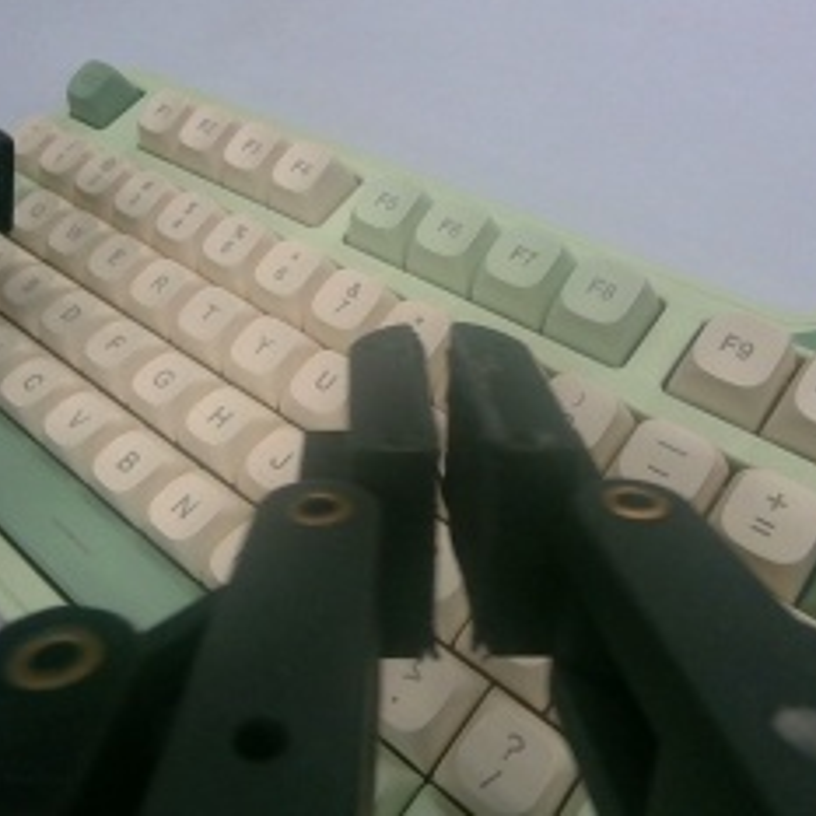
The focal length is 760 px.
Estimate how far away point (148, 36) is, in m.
0.33
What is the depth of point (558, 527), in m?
0.08
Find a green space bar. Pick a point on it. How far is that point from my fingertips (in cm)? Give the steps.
Where the fingertips would meet: pixel (437, 439), depth ≈ 11.2 cm
Green space bar: pixel (103, 562), depth ≈ 14.8 cm
Forward = object depth − fingertip depth = 14.8 − 11.2 = 3.6 cm
Right of the fingertips ≈ -6.2 cm
Down from the fingertips ≈ 2.6 cm
Straight-line distance = √(forward² + right² + down²) = √(3.6² + (-6.2)² + 2.6²) = 7.6 cm
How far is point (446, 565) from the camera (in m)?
0.12
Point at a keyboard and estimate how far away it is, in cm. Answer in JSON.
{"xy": [75, 408], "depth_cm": 17.1}
